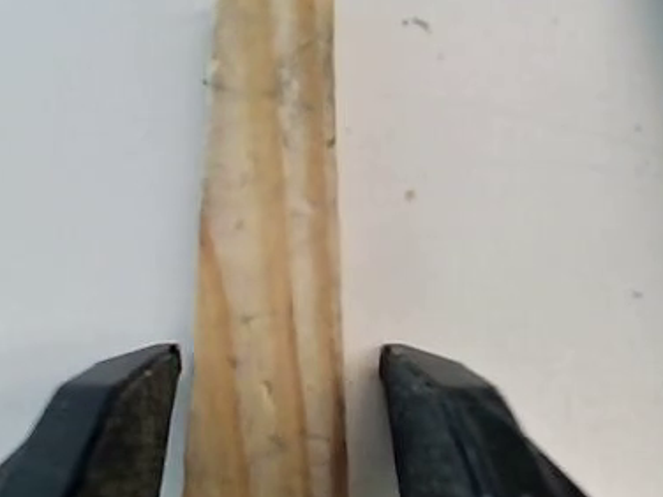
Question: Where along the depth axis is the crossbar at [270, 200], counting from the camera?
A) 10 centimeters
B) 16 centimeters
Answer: A

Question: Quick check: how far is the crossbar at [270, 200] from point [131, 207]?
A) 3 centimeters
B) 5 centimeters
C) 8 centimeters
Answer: A

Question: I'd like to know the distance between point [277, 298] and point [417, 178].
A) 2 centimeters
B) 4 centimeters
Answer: B

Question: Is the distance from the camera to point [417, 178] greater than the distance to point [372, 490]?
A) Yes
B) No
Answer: A

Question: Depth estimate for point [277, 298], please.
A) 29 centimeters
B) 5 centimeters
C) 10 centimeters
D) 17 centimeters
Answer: C

